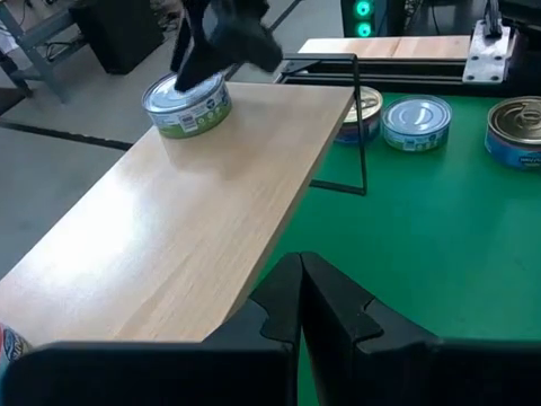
Taking depth into account, the green label at column 188, row 111 and the spot at column 444, row 78 are 40.1 cm apart.
Taking depth into account, the spot at column 434, row 139 and the spot at column 108, row 230 are 38.6 cm apart.
Taking depth into account, the spot at column 76, row 193 and the spot at column 6, row 209 are 47.2 cm apart.
Taking depth into account, the spot at column 143, row 80 and the spot at column 358, row 257 are 301.0 cm apart.
From the camera's viewpoint, the farther of the spot at column 143, row 80 and the green label at column 188, row 111 is the spot at column 143, row 80.
The image puts the spot at column 444, row 78 at a depth of 54.2 cm.
The image puts the spot at column 6, row 209 at a depth of 217.0 cm.
